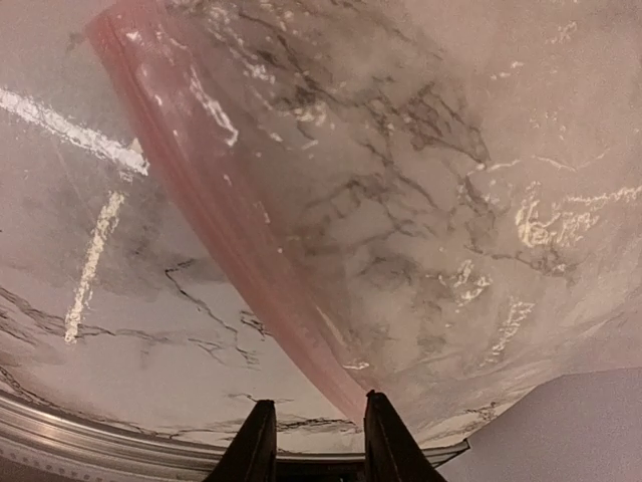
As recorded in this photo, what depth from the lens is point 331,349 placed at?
14.5 cm

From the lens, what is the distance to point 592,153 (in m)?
0.116

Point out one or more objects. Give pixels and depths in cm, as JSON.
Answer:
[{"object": "zip-top bag", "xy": [421, 201], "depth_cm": 10.9}, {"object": "zipper", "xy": [231, 231], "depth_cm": 9.9}]

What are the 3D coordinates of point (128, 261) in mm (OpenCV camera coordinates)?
(-56, 7, 96)

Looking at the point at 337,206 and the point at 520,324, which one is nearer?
the point at 337,206

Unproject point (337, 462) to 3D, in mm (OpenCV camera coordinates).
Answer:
(21, 190, 251)

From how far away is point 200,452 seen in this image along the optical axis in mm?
187

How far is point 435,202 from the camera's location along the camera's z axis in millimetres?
110

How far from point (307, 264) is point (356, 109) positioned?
0.170 ft

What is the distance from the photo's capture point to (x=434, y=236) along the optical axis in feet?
0.391

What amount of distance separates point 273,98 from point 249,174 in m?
0.021

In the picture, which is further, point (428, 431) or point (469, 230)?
point (428, 431)

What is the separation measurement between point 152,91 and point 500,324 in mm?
198

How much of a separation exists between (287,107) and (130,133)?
0.130 feet

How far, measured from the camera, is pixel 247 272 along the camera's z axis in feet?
0.357

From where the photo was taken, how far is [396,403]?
7.84 inches

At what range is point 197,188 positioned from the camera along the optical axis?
0.289 feet

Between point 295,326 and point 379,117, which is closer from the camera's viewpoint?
point 379,117
